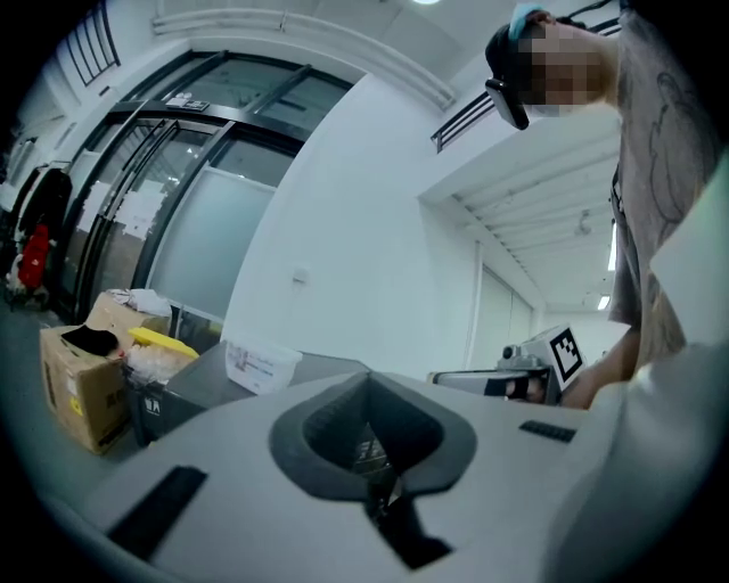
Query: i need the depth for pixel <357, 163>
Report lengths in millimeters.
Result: I'd say 1332mm.
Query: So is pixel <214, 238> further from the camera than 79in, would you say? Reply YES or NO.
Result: NO
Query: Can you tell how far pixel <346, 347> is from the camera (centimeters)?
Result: About 119.0cm.
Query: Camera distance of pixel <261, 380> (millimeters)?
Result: I'd say 271mm.
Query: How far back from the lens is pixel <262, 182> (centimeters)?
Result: Maybe 133.1cm.
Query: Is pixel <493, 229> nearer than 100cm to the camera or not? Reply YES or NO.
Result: NO
